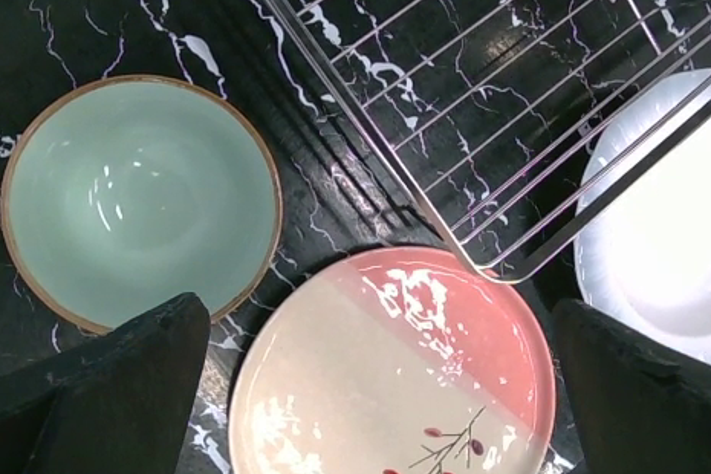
To lose sight of the pale green bowl @ [141, 187] as quickly as possible by panning, which way should the camera go, left or right?
right
To push the small white bowl @ [710, 254] out of the shot without it ever being centred, should the camera turn left or right?
left
To find the small white bowl @ [710, 254] in a copy of this photo rotated 180 degrees, should you look on the left or right?
left
